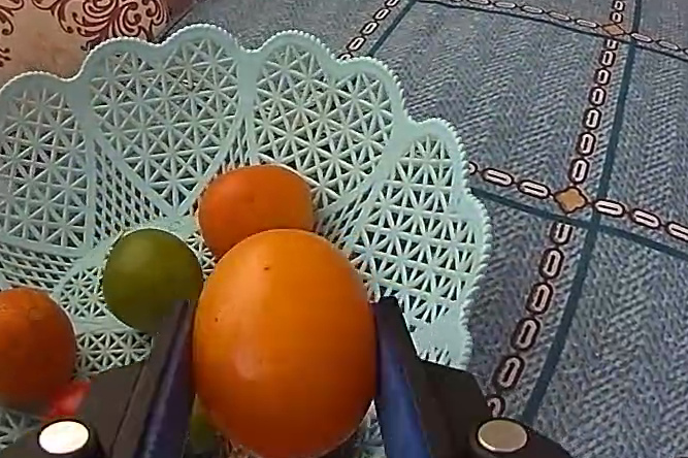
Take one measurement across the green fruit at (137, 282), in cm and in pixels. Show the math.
True span ≈ 3.4 cm
Opposite edges: (107, 306), (186, 246)
Span in the image = √((186 − 107)² + (306 − 246)²) = 99 px
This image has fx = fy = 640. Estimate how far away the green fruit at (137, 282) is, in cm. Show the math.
Distance from the camera = focal length × true span / span in the image = 640 × 3.4 / 99 = 22.0 cm
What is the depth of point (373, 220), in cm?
21.9
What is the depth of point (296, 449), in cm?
10.3
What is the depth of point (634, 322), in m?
0.19
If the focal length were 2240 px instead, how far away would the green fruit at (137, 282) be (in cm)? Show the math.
Distance from the camera = focal length × true span / span in the image = 2240 × 3.4 / 99 = 76.9 cm
